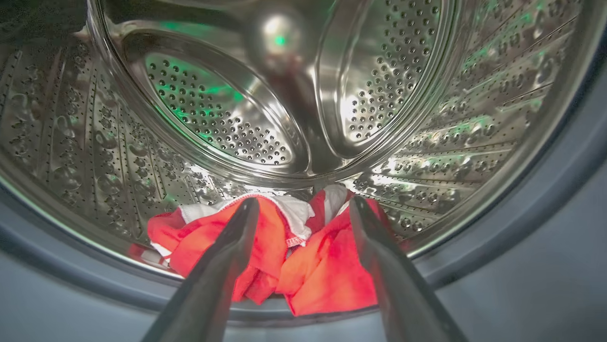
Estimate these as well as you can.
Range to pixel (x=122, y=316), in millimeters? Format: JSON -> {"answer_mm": 142}
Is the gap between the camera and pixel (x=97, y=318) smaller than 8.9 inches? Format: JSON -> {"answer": true}
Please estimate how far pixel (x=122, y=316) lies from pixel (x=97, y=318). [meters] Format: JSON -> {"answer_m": 0.014}
